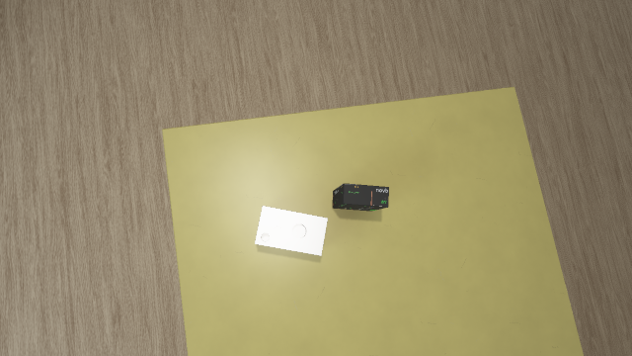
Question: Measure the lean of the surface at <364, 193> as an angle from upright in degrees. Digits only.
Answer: 90

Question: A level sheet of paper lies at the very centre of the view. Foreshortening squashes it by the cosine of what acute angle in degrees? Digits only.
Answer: 12

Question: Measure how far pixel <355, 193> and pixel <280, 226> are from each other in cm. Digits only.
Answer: 14.1

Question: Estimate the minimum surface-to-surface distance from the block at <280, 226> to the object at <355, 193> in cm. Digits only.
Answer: 2.9

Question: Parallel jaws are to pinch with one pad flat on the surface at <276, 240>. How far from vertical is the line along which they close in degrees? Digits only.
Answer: 0

